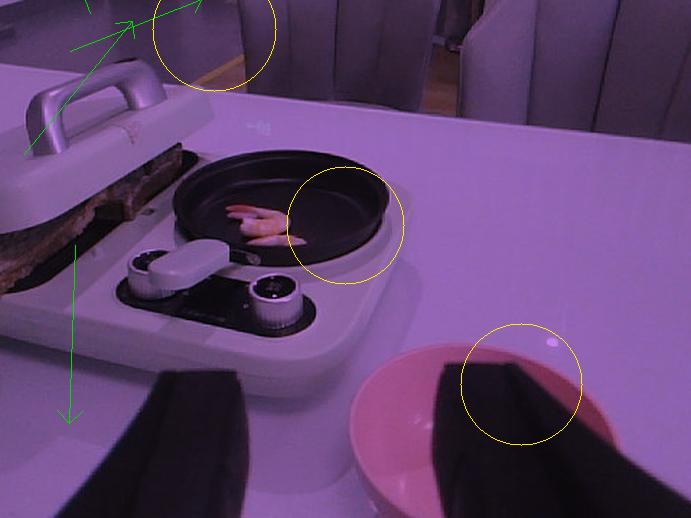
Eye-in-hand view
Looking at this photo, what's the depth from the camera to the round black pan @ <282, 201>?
0.582 m
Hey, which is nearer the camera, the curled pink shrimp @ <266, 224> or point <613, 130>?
the curled pink shrimp @ <266, 224>
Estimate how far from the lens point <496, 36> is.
1.249 m
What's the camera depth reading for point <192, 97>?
0.586 m
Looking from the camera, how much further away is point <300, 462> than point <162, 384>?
0.318 m
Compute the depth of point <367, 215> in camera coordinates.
0.554 m
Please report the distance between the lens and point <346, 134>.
0.858 m
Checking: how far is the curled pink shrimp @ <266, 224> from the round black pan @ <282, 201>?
0.060 m
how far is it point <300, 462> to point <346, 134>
0.515 m
